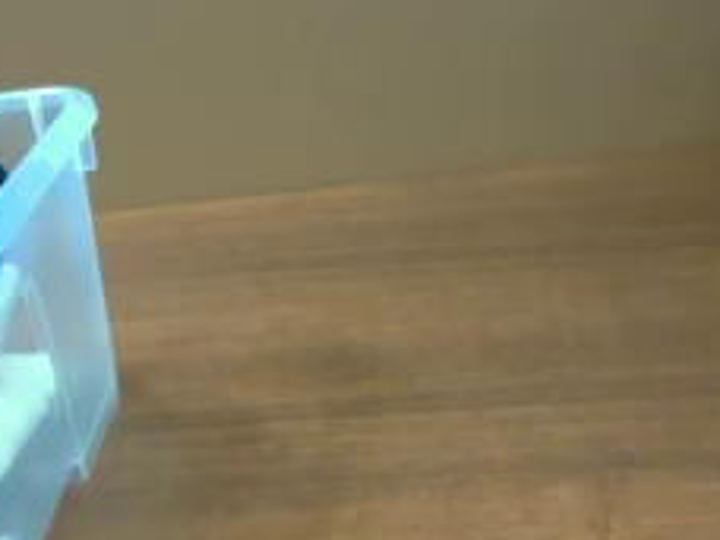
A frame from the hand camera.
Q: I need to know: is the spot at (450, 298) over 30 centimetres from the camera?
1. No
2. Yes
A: 2.
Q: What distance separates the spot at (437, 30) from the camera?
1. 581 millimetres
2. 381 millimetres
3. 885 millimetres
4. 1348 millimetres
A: 1.
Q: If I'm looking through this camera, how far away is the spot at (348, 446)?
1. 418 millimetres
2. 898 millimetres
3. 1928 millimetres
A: 1.
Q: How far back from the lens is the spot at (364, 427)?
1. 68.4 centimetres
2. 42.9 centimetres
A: 2.
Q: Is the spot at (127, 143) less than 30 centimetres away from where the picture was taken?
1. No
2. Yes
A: 1.
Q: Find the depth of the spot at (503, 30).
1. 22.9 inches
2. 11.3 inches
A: 1.
